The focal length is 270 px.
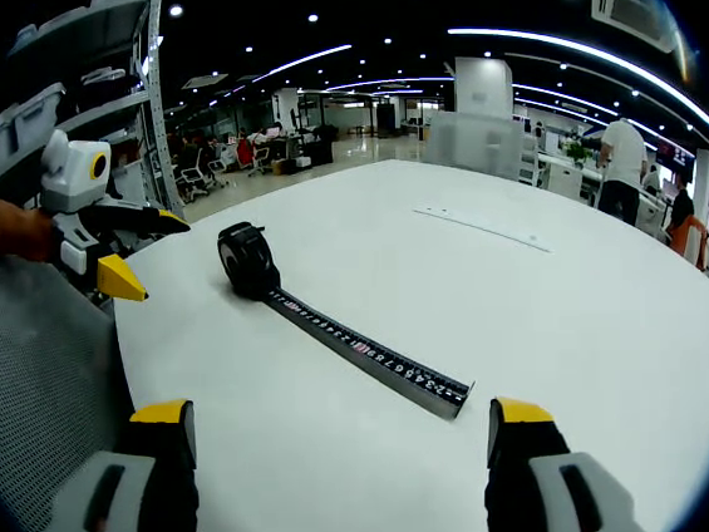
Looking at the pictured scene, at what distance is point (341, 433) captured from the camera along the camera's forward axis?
0.169 metres

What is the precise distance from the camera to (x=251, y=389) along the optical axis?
202 mm

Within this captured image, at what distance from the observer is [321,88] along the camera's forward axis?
549.1 centimetres

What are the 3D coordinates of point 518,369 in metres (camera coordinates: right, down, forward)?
(0.158, 0.096, 0.204)

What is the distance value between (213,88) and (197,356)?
6.797 metres

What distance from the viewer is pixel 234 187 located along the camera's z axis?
163.50 inches

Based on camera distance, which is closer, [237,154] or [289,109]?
[237,154]

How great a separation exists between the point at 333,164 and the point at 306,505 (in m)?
5.167

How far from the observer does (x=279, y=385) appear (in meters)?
0.207

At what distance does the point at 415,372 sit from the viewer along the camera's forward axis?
0.202 metres

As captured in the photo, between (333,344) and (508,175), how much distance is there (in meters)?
1.111

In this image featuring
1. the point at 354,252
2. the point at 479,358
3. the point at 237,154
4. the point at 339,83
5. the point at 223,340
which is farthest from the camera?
the point at 339,83

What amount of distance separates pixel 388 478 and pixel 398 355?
10.7cm

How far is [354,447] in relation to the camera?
159mm

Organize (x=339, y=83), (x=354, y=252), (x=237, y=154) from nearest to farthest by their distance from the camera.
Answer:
1. (x=354, y=252)
2. (x=237, y=154)
3. (x=339, y=83)

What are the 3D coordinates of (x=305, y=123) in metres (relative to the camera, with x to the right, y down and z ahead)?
(-1.118, -3.381, 5.561)

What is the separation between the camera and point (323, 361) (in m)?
0.231

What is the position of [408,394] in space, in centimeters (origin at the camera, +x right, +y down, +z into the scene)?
(4.5, 10.4, 19.4)

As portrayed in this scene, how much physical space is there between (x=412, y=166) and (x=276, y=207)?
637 millimetres

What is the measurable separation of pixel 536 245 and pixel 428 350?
1.146 ft

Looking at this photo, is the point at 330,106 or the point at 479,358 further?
the point at 330,106

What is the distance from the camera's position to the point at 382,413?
18.4cm

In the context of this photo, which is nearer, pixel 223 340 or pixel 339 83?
pixel 223 340
